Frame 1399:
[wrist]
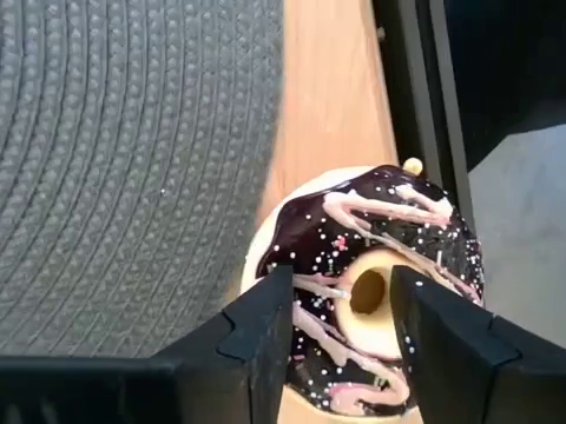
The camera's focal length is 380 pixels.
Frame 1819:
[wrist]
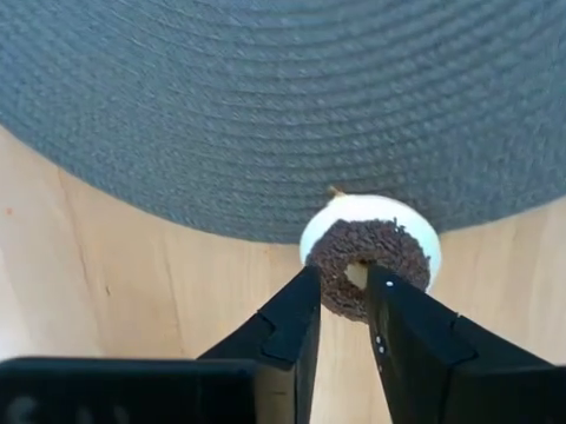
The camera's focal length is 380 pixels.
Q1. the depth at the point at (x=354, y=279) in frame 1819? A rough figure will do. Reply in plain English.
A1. 13cm, roughly.

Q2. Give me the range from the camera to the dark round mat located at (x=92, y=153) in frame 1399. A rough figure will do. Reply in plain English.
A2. I'd say 12cm.

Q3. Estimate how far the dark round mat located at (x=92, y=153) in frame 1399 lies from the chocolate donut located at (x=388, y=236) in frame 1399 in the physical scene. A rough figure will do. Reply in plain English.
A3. approx 9cm

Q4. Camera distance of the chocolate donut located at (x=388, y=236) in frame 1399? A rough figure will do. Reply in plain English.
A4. Close to 10cm.

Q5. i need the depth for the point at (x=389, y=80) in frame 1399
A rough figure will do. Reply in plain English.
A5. 15cm.

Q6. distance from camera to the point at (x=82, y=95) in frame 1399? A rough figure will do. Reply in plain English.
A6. Estimated at 12cm.

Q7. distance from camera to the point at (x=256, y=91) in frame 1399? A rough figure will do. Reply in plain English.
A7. About 13cm from the camera.

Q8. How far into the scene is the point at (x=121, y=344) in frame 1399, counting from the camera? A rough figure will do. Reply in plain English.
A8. That's 12cm.

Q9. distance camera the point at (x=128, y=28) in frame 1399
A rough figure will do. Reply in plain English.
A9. It's roughly 12cm from the lens.

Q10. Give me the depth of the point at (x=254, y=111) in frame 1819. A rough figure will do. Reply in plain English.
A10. Depth: 14cm.

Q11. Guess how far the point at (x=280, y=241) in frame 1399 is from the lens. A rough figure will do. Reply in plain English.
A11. 10cm, roughly.

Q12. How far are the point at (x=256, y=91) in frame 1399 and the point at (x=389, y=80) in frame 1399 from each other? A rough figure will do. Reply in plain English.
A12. 5cm

